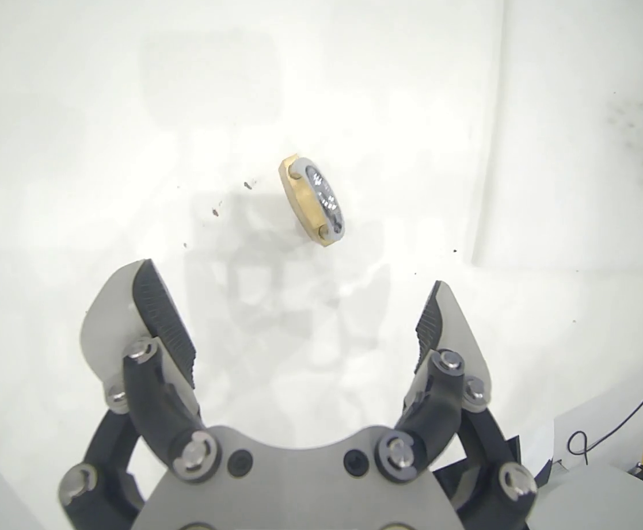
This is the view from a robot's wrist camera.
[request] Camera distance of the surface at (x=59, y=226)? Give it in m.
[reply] 0.138 meters.
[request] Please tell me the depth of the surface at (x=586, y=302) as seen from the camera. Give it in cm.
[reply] The surface at (x=586, y=302) sits about 22.0 centimeters away.
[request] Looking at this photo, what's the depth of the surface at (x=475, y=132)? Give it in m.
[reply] Somewhere near 0.173 meters.
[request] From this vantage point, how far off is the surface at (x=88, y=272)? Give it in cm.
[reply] Around 14.6 centimeters.
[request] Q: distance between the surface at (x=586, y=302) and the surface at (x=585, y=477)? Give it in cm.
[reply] 29.2 centimeters or so.
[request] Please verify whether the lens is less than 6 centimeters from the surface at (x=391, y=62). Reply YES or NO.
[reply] NO
